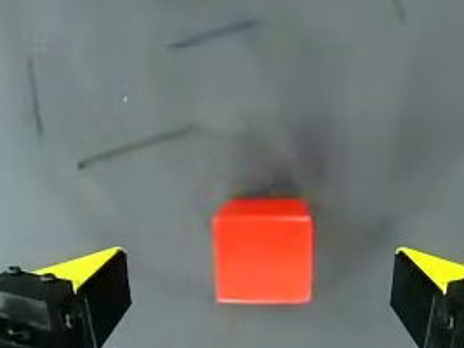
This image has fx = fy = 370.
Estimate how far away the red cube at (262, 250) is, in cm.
11.6
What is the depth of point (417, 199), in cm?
13.8
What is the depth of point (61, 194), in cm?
14.1
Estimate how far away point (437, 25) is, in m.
0.138
